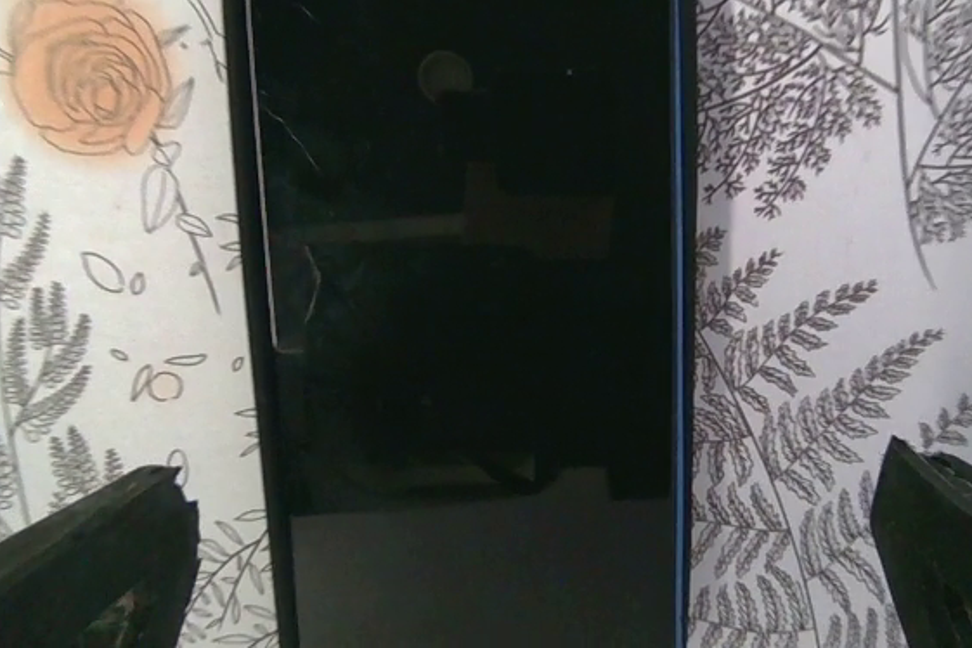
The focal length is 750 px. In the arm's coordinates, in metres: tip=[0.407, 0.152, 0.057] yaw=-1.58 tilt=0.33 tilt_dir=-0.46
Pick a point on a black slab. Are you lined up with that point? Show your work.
Black slab: pixel (465, 286)
Where the gripper would land: (520, 397)
Error right in the image ≈ -0.009 m
Error up in the image ≈ 0.021 m
Image right, in the arm's axes = (cos(yaw), sin(yaw)) = (cos(-1.58), sin(-1.58)) = (-0.009, -1.000)
Image up, in the arm's axes = (-sin(yaw), cos(yaw)) = (1.000, -0.009)
Move = error right * image right + error up * image up = -0.009 * (-0.009, -1.000) + 0.021 * (1.000, -0.009) = (0.021, 0.009) m
New position = tip + move = (0.407, 0.152) + (0.021, 0.009) = (0.428, 0.161) m
Length of the move = sqrt(0.021^2 + 0.009^2) = 0.023 m
Lined up (within 0.02 m)? 0.023 >= 0.02, so no
